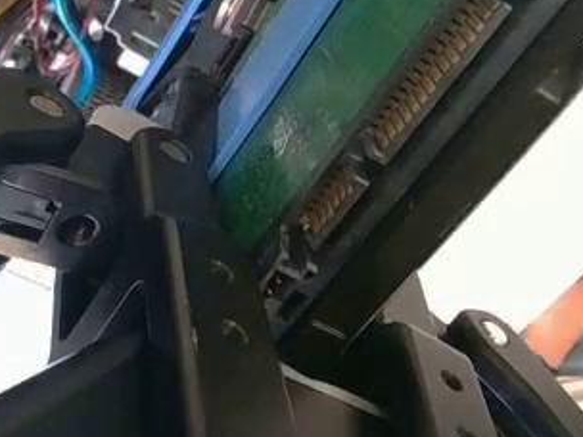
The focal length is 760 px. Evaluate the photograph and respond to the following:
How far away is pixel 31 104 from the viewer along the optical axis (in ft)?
0.339

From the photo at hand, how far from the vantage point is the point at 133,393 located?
7.9cm

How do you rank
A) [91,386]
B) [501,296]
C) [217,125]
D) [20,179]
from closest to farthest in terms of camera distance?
[91,386] < [20,179] < [217,125] < [501,296]

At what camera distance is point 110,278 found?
0.103 m

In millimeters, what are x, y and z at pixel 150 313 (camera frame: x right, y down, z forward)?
(-16, 11, 87)

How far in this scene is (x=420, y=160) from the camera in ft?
0.326

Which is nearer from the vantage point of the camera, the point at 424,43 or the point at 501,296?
the point at 424,43

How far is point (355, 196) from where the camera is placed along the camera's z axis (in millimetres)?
103

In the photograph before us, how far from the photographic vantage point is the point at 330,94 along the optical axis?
0.111m

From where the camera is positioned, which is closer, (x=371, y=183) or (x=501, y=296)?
(x=371, y=183)

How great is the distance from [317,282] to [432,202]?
0.020m

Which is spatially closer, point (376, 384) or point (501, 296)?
point (376, 384)

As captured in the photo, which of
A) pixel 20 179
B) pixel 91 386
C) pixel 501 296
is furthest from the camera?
pixel 501 296

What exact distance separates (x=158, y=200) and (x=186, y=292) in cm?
2.0

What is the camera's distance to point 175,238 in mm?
92

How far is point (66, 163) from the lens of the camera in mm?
105

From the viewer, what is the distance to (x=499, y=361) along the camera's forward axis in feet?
0.384

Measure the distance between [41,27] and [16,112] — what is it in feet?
0.850

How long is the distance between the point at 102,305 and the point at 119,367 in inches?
0.86

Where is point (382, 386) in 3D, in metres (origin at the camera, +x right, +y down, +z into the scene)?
(0.012, 0.022, 0.104)

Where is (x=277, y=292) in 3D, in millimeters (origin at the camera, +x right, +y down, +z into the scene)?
(-2, 10, 110)

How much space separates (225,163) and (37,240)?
38 mm
